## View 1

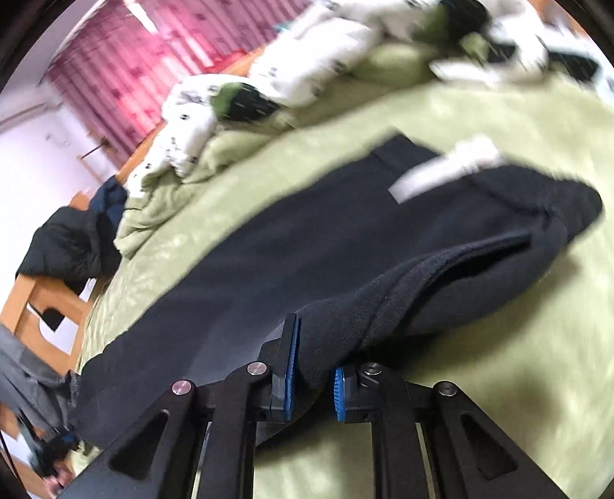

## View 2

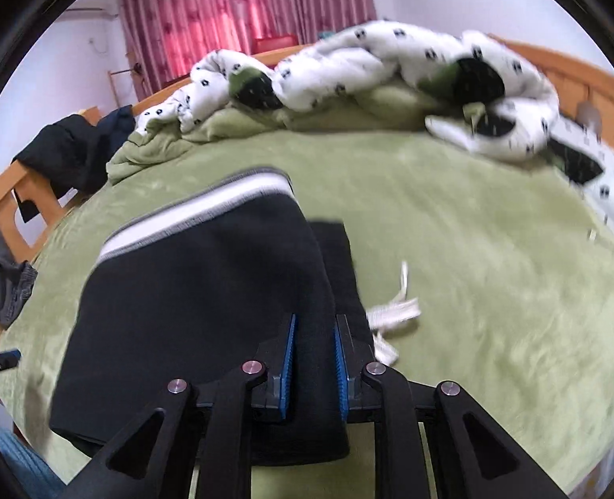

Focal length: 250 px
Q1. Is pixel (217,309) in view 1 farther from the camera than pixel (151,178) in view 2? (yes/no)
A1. No

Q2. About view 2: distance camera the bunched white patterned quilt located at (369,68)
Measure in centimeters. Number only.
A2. 43.0

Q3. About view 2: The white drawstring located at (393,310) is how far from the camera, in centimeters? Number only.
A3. 17.6

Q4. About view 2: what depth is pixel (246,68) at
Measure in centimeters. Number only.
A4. 55.5

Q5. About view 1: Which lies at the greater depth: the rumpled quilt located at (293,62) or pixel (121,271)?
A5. pixel (121,271)

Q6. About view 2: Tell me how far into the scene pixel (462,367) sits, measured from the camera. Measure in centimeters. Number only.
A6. 14.3

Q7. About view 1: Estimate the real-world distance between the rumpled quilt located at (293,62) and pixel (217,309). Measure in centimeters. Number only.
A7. 46.4

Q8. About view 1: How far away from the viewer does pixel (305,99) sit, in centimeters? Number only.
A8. 47.2

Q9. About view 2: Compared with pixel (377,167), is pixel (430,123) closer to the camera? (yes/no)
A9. No

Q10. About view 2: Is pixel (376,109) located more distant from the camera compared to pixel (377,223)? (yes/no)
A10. Yes

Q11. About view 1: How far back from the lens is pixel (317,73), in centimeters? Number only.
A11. 40.1

